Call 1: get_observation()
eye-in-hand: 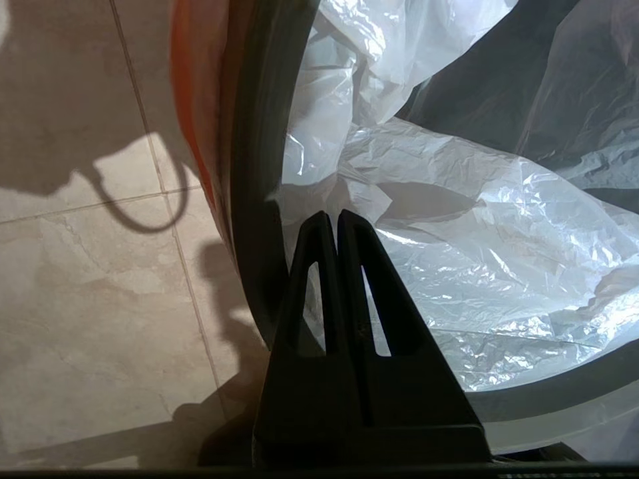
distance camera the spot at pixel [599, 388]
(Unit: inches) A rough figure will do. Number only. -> 7
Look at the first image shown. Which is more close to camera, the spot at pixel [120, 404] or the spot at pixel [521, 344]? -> spot at pixel [521, 344]
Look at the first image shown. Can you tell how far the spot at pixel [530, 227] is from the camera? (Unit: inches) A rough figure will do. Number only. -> 6
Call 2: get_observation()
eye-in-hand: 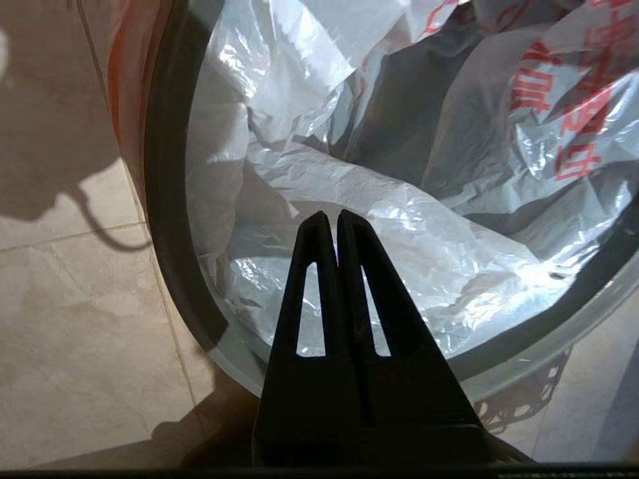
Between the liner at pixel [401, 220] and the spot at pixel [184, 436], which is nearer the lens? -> liner at pixel [401, 220]
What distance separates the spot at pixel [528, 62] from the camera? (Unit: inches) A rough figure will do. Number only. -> 9
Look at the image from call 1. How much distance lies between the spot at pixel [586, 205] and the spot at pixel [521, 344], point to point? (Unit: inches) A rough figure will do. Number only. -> 2
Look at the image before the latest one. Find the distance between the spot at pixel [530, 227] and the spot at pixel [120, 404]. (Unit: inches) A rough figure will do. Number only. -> 20
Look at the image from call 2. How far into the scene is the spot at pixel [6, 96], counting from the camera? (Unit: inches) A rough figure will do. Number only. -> 14
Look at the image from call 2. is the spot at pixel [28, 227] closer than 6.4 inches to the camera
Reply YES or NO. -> NO
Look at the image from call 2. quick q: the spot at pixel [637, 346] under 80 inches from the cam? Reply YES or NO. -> YES
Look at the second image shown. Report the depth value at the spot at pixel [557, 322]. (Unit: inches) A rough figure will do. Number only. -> 9
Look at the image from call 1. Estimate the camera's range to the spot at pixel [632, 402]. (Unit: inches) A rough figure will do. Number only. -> 7
